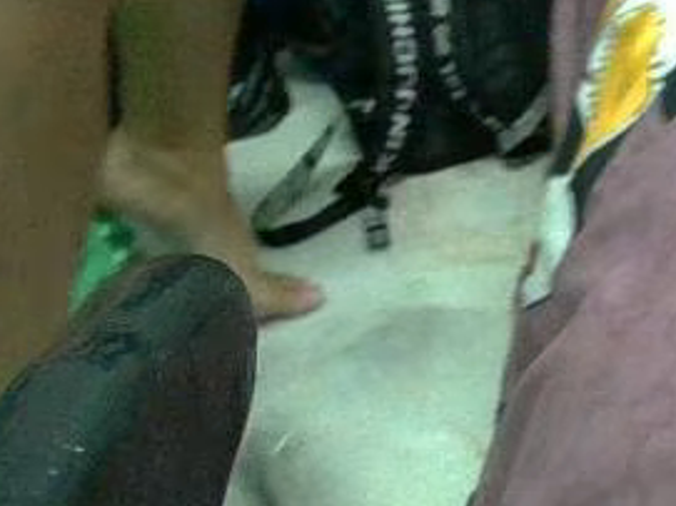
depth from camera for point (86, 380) 3.0 inches
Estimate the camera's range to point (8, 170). 19.5 inches
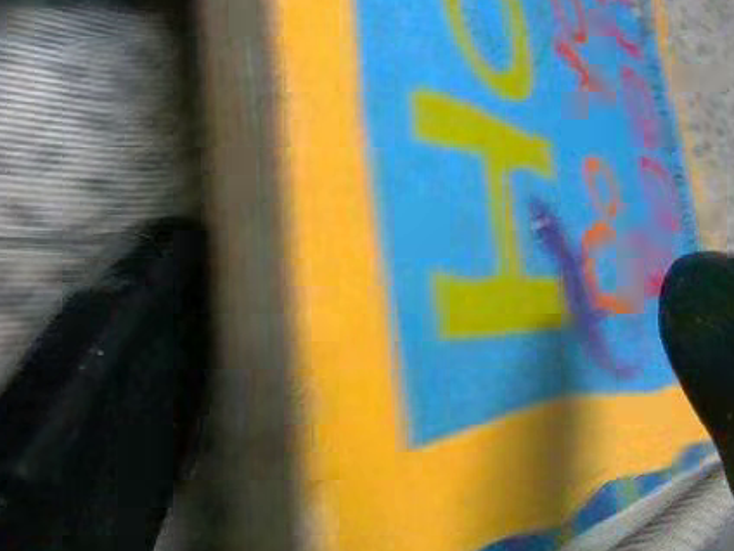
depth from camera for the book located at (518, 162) 4.6 inches
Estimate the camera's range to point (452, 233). 3.9 inches
